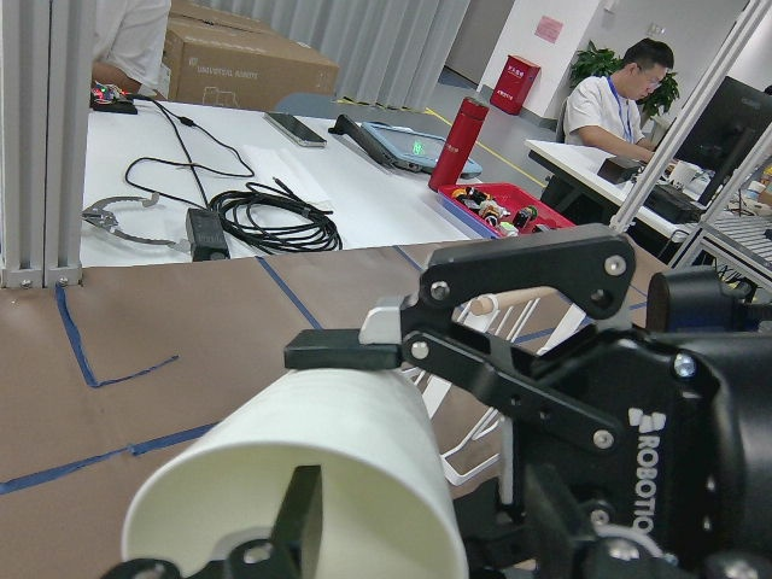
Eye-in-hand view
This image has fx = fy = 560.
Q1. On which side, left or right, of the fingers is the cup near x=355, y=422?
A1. left

